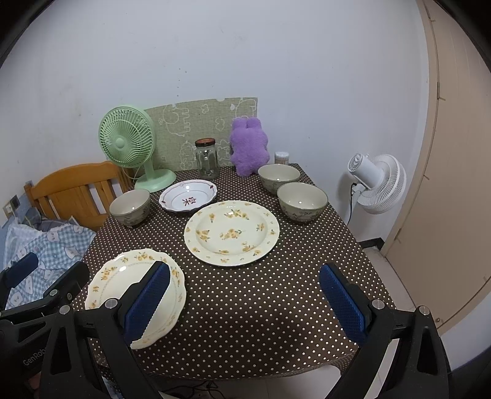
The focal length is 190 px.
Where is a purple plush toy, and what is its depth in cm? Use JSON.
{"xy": [248, 137], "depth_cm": 63.7}
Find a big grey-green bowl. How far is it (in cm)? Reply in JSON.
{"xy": [135, 203], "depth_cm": 48.3}
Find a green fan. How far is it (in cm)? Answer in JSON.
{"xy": [126, 136], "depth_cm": 45.2}
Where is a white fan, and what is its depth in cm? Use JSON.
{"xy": [380, 175], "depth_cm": 64.3}
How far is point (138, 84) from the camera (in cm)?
52.9
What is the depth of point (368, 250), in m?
1.24
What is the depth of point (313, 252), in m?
0.38
